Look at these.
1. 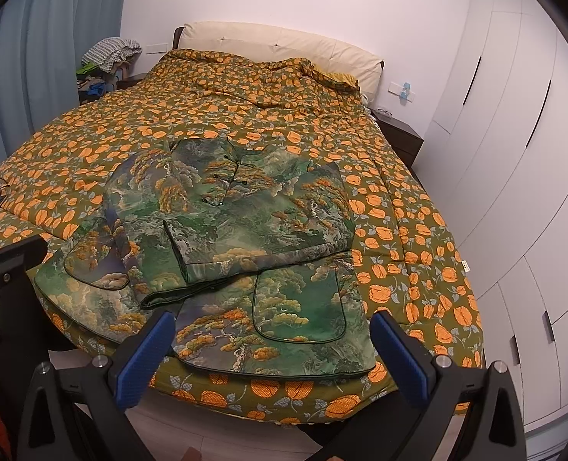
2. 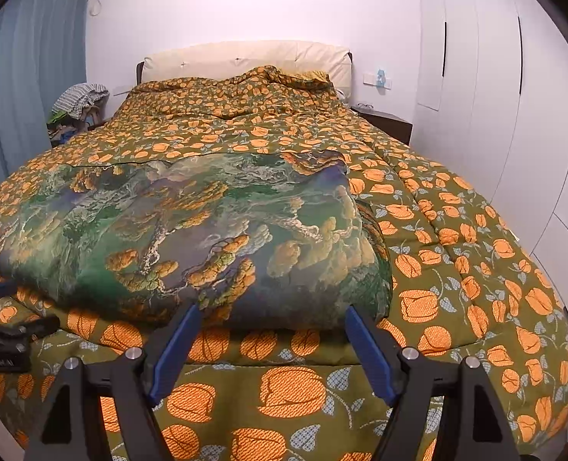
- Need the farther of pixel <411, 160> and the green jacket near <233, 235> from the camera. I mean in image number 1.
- Pixel <411, 160>
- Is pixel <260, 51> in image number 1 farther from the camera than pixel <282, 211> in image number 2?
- Yes
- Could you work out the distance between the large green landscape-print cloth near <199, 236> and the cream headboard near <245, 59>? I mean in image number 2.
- 1718 millimetres
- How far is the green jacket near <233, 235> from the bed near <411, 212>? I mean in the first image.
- 519 millimetres
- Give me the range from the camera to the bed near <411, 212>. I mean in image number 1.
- 622 millimetres
